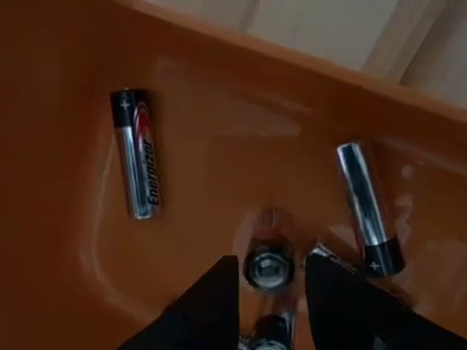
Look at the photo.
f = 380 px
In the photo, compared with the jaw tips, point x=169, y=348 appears lower.
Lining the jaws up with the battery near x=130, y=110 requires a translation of 4.8 cm to the left and 4.1 cm up.
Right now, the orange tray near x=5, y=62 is 9.2 cm from the gripper tips.
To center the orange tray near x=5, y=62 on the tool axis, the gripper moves 7.1 cm to the left and 5.7 cm up.
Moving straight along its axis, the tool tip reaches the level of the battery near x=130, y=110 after 4.8 cm.
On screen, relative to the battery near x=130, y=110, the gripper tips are lower.
